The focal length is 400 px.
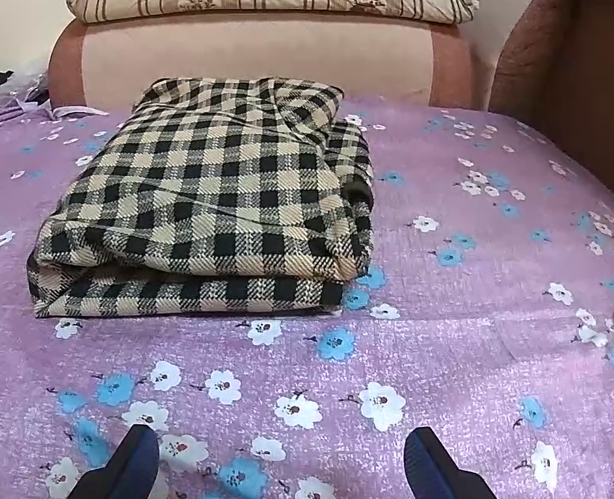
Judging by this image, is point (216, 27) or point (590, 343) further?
point (216, 27)

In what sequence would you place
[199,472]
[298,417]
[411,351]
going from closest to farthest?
[199,472] < [298,417] < [411,351]

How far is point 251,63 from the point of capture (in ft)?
2.11

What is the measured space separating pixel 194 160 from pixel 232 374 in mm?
163

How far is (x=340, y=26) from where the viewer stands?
63.8cm

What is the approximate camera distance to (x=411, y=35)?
2.165 ft

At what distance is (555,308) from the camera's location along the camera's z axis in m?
0.25

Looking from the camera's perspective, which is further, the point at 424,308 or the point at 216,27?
the point at 216,27

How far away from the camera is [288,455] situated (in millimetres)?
161

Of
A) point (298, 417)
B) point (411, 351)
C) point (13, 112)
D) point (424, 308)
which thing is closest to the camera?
point (298, 417)

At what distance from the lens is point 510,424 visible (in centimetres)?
17.5

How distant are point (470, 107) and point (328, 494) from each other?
78.4cm

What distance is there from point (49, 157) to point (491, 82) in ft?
2.57

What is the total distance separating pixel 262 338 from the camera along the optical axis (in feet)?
0.72

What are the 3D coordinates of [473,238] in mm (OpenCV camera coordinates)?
(143, -14, 327)

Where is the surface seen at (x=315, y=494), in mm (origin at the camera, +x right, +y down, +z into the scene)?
(5, 98, 142)

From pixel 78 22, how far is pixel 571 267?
87.5 centimetres

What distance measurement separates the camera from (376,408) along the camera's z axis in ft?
0.60

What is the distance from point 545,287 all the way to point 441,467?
9.76 inches

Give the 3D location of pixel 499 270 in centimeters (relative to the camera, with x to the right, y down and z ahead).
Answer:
(15.1, 1.1, 29.0)

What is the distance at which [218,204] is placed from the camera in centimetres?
25.9

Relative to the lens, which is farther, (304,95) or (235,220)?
(304,95)

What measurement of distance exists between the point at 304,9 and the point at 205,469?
700 mm
